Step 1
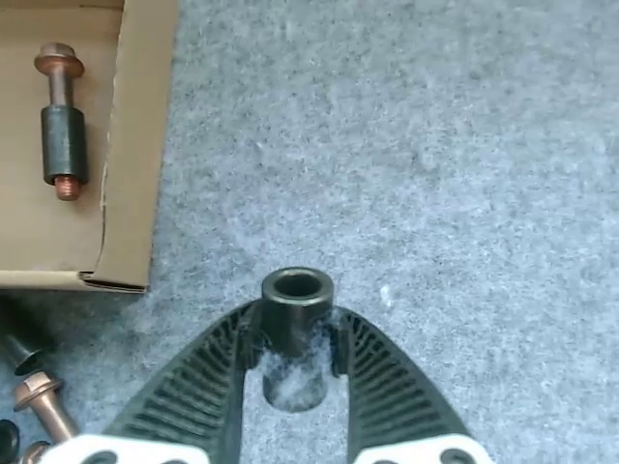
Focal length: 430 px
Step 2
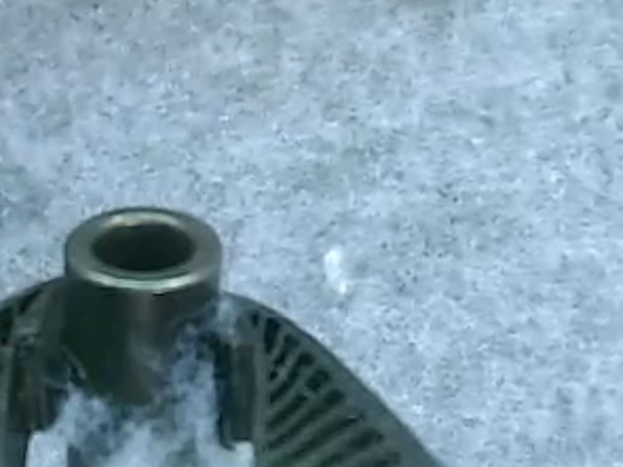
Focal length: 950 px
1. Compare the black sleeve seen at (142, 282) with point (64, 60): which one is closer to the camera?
The black sleeve seen at (142, 282)
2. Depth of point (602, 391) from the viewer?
20.6 cm
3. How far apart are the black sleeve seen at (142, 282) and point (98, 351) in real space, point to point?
1.1 cm
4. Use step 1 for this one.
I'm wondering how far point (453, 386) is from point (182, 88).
19.3 cm
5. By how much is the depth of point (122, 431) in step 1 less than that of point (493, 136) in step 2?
13.0 cm
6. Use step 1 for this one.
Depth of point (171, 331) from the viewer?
20.0 cm
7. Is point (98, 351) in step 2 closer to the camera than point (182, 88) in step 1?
Yes
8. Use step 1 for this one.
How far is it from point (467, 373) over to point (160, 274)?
14.7 cm
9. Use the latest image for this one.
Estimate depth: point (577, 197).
20.9 cm
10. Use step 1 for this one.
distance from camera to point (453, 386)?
19.1 cm
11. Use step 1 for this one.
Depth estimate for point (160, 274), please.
20.5 cm
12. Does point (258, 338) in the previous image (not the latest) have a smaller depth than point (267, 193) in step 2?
Yes
